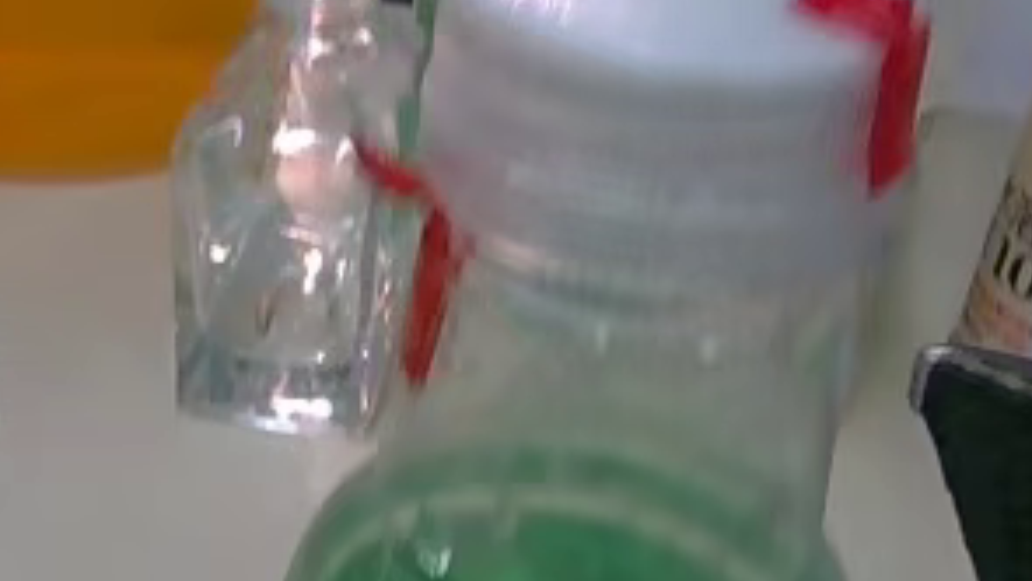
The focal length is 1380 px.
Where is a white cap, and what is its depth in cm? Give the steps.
Pixel: (638, 106)
Opposite edges: (429, 72), (872, 109)
Size in pixels = √((872 - 429)² + (109 - 72)²) = 445 px
True size ≈ 3.3 cm
Depth = focal length × true size / size in pixels = 1380 × 3.3 / 445 = 10.2 cm
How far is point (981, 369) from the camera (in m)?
0.10
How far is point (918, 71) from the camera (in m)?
0.10
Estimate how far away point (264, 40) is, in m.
0.35
